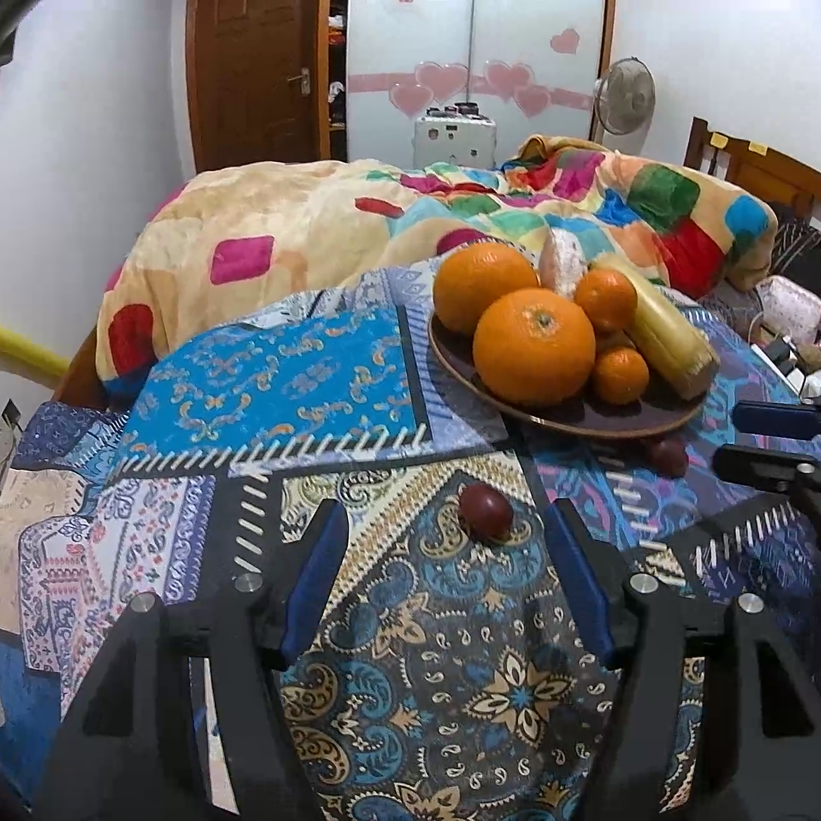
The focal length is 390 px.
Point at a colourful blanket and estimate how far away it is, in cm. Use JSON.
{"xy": [248, 237], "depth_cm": 45.5}
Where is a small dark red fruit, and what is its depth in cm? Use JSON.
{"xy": [486, 511], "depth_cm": 15.4}
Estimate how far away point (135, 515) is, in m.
0.150
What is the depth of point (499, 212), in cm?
58.3
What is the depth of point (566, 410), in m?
0.202
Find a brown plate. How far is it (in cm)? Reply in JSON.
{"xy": [662, 412], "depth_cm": 19.9}
